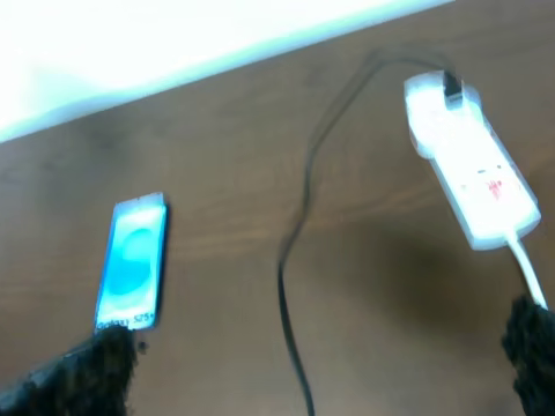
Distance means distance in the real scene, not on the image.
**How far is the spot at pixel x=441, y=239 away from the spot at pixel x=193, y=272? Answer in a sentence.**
The distance is about 0.257 metres.

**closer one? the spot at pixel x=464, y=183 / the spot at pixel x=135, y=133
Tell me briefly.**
The spot at pixel x=464, y=183, I think.

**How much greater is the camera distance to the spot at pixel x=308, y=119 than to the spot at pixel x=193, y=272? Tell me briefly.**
Around 0.075 metres, I think.

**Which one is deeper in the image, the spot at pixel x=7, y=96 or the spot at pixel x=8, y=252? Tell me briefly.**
The spot at pixel x=7, y=96, by depth.

